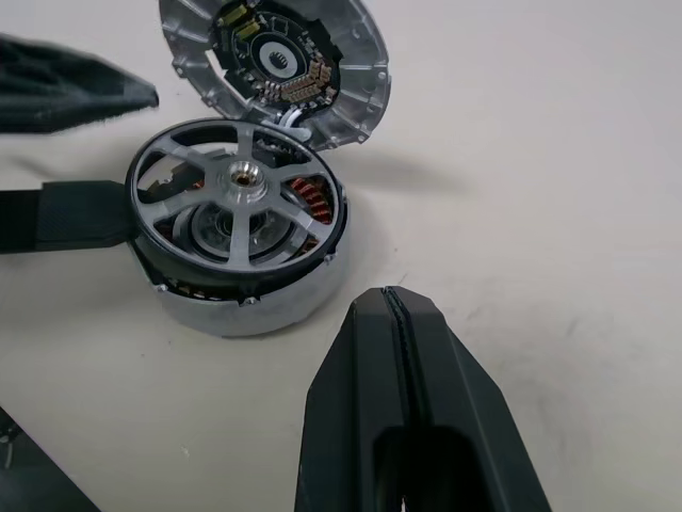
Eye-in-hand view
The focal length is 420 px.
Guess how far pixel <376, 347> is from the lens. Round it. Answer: 7 centimetres
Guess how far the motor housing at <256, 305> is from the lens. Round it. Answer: 15 centimetres
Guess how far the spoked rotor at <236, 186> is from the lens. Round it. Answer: 16 centimetres
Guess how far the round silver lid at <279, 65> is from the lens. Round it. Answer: 16 centimetres
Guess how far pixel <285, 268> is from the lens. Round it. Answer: 14 centimetres
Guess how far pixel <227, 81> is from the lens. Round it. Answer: 18 centimetres
